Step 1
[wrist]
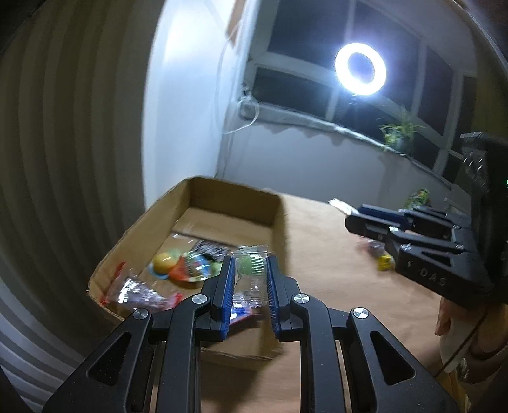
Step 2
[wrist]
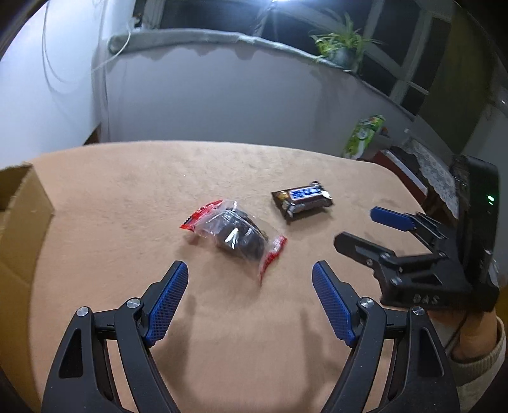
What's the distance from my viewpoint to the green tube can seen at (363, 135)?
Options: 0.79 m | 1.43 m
0.79 m

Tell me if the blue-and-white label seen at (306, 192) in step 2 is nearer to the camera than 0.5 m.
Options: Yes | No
Yes

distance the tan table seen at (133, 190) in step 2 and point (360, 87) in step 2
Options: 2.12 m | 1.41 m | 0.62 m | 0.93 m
0.93 m

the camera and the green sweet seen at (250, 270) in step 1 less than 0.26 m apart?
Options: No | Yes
Yes

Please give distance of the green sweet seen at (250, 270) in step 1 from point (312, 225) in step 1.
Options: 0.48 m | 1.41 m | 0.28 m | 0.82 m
0.28 m

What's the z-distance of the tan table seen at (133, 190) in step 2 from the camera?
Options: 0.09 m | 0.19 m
0.19 m

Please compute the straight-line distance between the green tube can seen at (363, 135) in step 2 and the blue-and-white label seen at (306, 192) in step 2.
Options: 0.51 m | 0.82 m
0.82 m

